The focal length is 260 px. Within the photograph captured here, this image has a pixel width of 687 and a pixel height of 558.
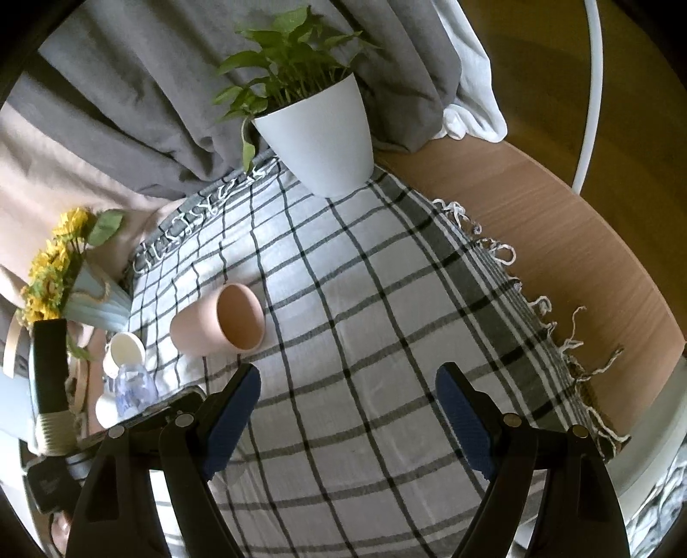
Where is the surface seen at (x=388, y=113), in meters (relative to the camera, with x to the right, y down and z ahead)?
(0.063, -0.281, 0.334)

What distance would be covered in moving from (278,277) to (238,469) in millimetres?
231

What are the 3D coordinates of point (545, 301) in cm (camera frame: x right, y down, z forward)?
(18.5, 0.5, 19.5)

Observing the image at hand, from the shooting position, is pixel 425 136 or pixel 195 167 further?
pixel 195 167

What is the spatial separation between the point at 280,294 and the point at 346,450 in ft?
0.62

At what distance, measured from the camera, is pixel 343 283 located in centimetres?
28.1

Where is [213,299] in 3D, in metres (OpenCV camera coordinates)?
(-0.131, 0.004, 0.235)

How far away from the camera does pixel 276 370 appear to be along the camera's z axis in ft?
0.85

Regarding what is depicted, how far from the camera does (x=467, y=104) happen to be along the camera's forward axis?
311 millimetres

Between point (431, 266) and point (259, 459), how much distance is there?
259mm

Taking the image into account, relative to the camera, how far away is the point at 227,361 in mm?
286

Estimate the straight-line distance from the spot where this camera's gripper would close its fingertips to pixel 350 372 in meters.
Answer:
0.11

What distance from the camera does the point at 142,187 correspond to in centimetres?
41.8

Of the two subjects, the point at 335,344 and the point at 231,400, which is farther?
the point at 335,344

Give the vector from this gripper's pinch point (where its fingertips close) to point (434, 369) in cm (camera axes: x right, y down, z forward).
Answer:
(7.2, 2.6, 7.8)

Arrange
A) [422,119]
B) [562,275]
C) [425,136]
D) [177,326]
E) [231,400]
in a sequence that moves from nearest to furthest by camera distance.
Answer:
1. [231,400]
2. [562,275]
3. [177,326]
4. [422,119]
5. [425,136]

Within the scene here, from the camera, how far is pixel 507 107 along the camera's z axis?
0.26 metres

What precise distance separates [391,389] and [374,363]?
0.095ft

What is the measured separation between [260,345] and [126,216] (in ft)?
1.53

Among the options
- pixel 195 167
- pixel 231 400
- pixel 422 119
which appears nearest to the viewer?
pixel 231 400

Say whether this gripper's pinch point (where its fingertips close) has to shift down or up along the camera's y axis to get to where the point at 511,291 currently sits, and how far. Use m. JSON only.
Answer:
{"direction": "up", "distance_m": 0.040}

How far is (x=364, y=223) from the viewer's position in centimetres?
31.2

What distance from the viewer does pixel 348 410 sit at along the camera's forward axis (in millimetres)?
216

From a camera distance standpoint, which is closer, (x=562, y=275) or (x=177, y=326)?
(x=562, y=275)

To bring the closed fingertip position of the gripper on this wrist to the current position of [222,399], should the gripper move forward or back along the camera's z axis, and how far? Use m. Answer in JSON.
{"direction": "back", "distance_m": 0.047}

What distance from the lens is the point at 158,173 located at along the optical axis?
365 mm

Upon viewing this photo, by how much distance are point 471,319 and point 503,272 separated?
0.06 meters
